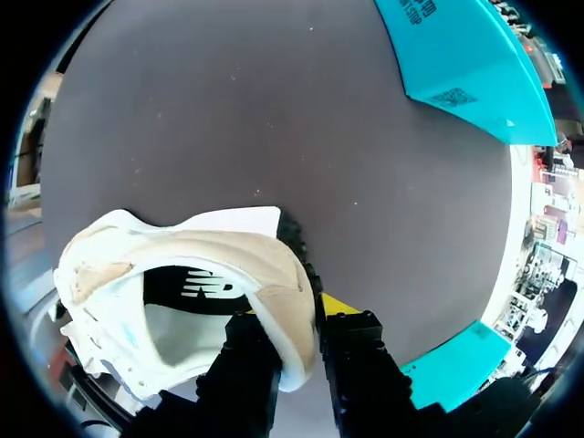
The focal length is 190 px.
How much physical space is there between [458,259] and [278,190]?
262 mm

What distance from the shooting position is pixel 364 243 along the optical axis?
0.576 ft

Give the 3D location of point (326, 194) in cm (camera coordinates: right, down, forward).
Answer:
(1.8, -2.5, 16.0)

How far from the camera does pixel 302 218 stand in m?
0.16

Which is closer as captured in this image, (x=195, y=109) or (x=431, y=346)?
(x=195, y=109)

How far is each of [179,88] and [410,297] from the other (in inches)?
13.58

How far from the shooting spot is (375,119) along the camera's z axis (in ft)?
0.50

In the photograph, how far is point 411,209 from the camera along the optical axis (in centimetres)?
17.7

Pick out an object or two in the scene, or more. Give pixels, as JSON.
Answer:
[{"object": "shoe", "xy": [182, 275]}]

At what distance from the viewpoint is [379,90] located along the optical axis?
5.74 inches

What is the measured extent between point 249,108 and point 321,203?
0.337ft

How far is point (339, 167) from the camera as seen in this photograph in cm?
15.7

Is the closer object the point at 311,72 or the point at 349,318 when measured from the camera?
the point at 349,318

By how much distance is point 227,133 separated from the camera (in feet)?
0.45

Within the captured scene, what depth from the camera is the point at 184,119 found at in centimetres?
12.6

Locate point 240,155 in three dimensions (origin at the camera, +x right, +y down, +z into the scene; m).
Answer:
(-0.052, -0.056, 0.142)

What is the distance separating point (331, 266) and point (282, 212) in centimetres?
6.9

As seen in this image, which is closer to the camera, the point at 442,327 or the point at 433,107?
the point at 433,107
